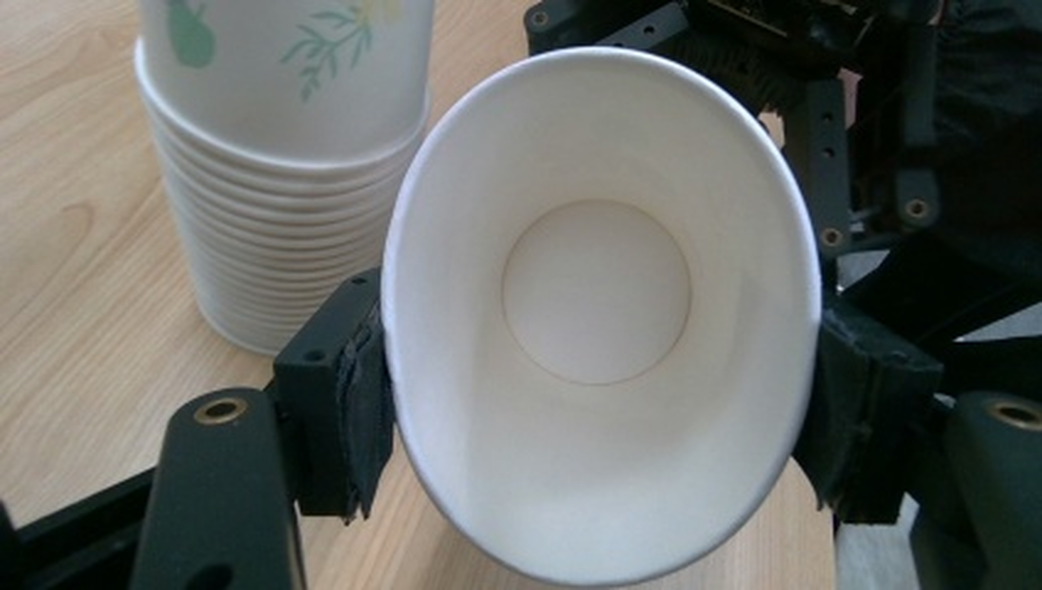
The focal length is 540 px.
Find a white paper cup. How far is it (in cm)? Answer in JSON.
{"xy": [603, 296], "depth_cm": 12.7}
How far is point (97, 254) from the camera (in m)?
0.200
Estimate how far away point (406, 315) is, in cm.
8.7
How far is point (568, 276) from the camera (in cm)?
12.8
